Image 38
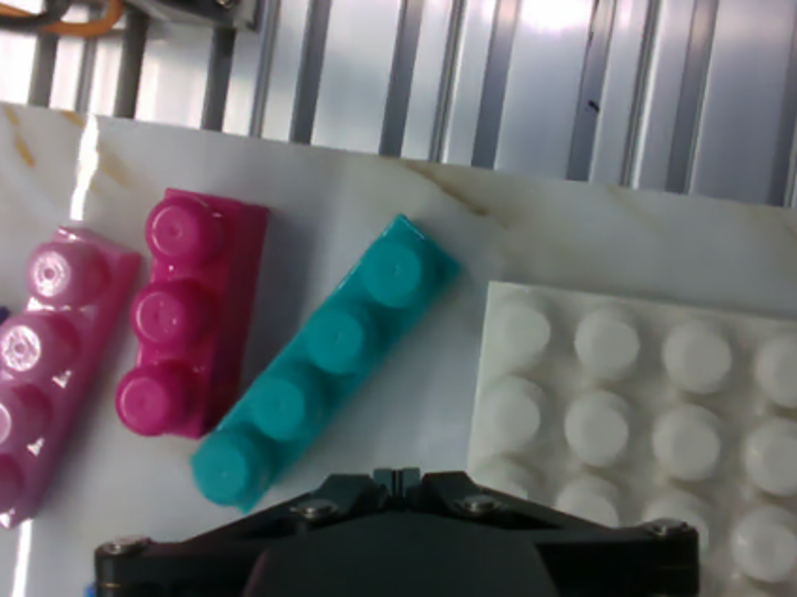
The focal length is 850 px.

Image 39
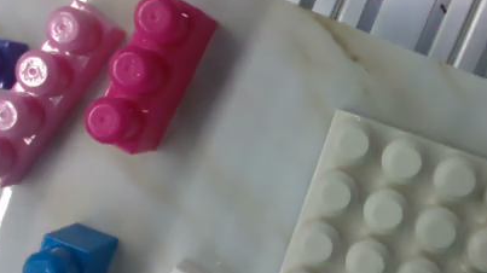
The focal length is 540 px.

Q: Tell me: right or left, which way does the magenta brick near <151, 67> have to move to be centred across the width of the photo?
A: Right.
